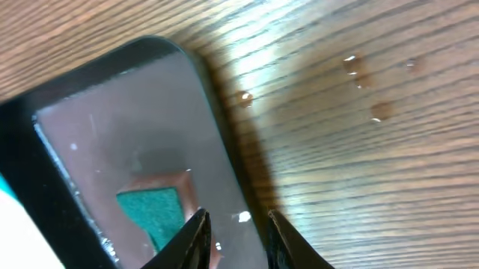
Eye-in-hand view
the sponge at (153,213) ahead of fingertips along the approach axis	0.068 metres
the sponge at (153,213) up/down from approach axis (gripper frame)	down by 0.059 metres
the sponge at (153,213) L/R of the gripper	left
